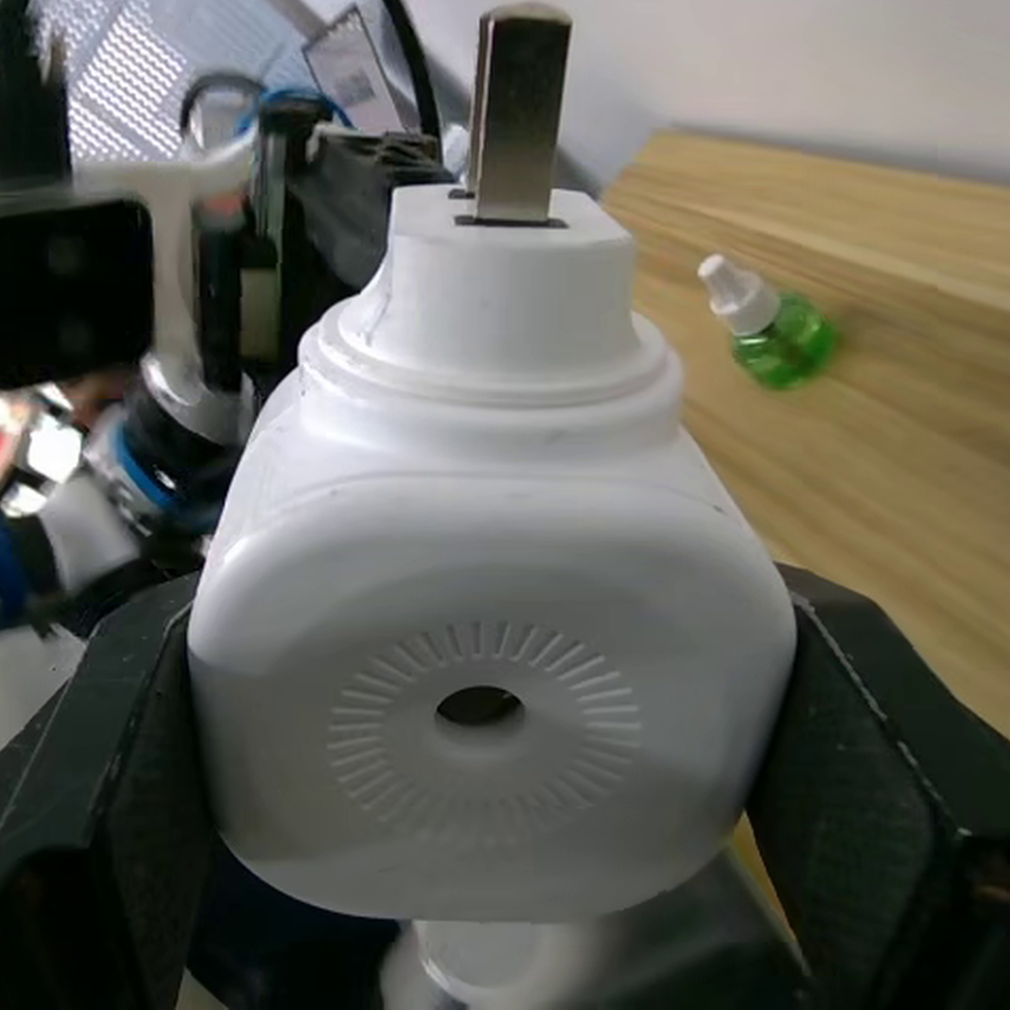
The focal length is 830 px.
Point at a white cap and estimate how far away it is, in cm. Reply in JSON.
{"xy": [745, 300], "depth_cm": 40.6}
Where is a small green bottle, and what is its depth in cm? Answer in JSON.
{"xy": [784, 342], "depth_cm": 41.2}
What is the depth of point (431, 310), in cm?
7.1
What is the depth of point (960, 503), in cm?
32.0
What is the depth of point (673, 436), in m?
0.08
